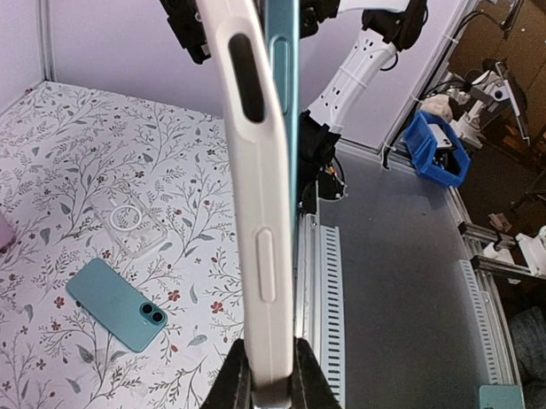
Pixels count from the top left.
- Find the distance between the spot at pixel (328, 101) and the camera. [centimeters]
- ~49.8 cm
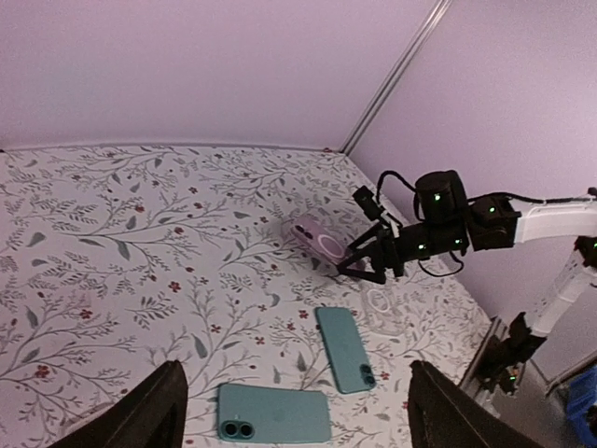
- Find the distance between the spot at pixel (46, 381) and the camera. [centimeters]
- ~23.1 cm
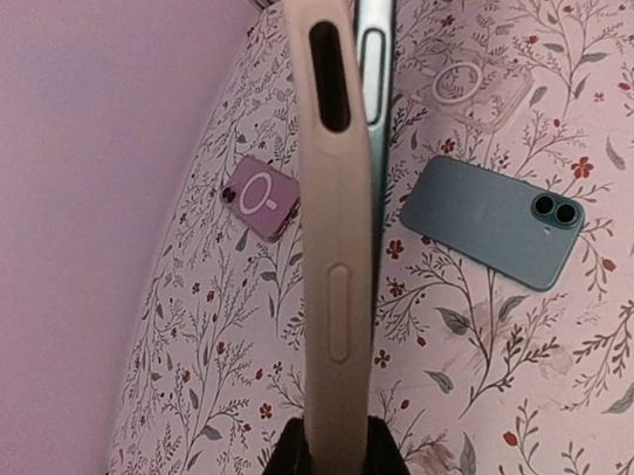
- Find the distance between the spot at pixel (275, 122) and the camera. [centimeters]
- ~53.6 cm
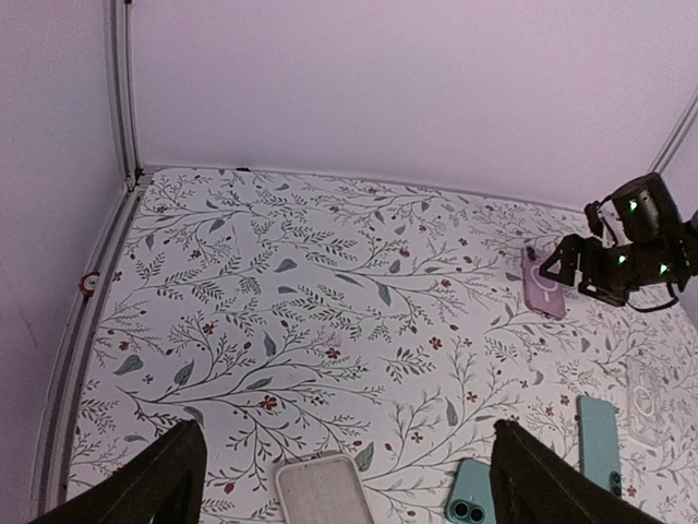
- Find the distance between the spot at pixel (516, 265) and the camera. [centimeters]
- ~56.9 cm
